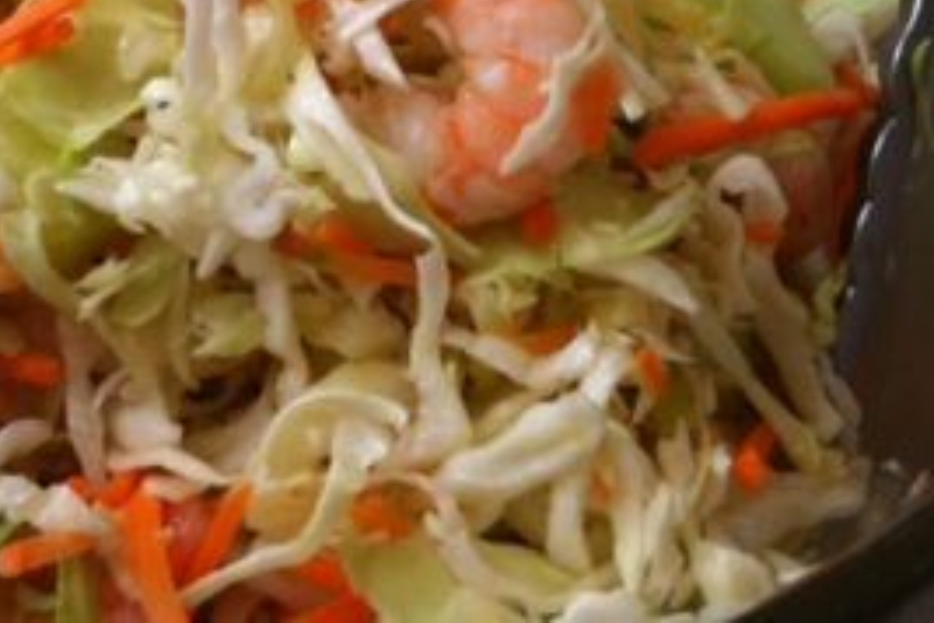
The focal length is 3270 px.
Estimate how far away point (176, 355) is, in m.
0.508
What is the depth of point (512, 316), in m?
0.502
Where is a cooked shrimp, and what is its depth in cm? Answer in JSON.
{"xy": [491, 71], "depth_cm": 50.7}
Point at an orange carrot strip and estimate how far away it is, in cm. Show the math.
Pixel: (743, 127)
Edges: (634, 152), (865, 96)
Span in the image = √((865 - 634)² + (152 - 96)²) = 238 px
Actual span ≈ 3.8 cm
Depth = focal length · actual span / span in the image = 3270 · 3.8 / 238 = 52.2 cm
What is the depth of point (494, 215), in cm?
50.7
